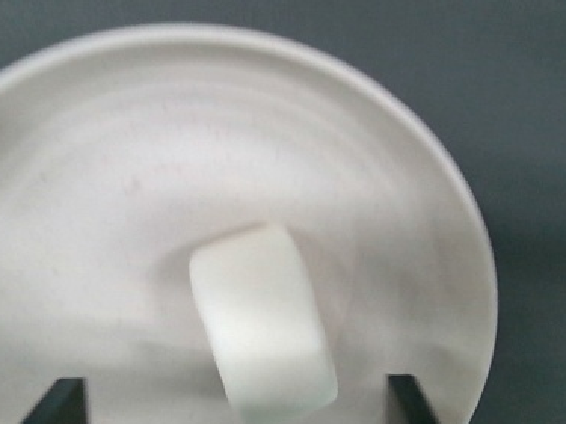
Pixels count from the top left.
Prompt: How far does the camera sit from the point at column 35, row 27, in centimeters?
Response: 17.3 centimeters

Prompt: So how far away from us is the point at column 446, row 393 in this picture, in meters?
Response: 0.206 meters

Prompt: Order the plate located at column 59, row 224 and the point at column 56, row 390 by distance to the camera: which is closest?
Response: The point at column 56, row 390

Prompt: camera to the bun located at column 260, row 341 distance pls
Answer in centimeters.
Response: 20.8 centimeters

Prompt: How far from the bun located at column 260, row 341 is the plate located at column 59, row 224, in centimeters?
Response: 7.9 centimeters

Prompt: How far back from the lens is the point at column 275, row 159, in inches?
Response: 7.4 inches

